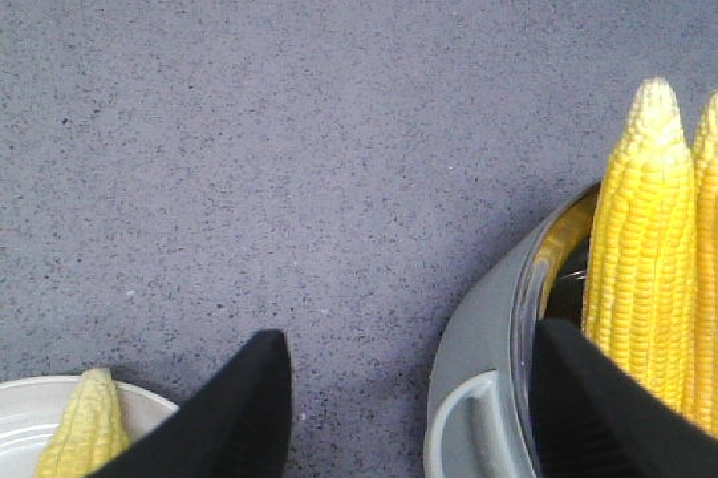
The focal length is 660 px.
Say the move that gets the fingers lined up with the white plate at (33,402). 0.175 meters left, 0.131 meters down.
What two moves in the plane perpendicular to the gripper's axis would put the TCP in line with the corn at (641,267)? 0.106 meters right, 0.062 meters down.
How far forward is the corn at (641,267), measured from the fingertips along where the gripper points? 0.161 meters.
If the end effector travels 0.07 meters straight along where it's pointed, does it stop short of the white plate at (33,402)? Yes.
